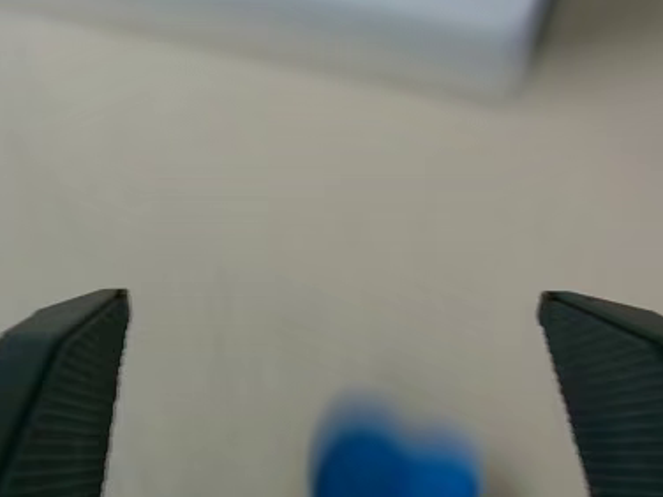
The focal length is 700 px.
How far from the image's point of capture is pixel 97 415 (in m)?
0.083

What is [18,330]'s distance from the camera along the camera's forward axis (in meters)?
0.075

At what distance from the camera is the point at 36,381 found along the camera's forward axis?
6.6 cm

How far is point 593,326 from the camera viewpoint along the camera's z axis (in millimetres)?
90

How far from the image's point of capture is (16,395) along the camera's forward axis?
0.065 metres

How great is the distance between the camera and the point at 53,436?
2.65 inches
